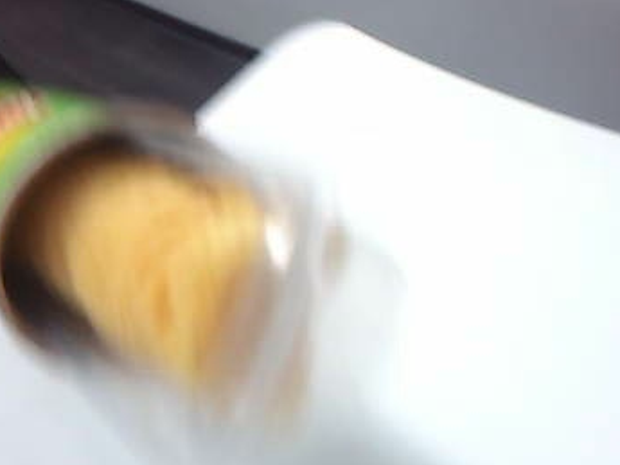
Operator: Is the spot at column 513, row 349 less than 0.7m from the camera? Format: JSON
Robot: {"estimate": true}
Operator: How far does the spot at column 324, row 74 lie from the point of view of this shot, in meters? Format: JSON
Robot: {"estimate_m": 0.651}
Operator: Answer this for the image: the spot at column 381, row 185 closer to the camera than the spot at column 169, row 15? Format: JSON
Robot: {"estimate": true}
Operator: How much distance separates the camera from the spot at column 234, row 329, in meters? Format: JSON
Robot: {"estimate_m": 0.155}
Operator: Estimate depth: the spot at column 403, row 447. (Unit: meters) Format: JSON
Robot: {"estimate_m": 0.417}
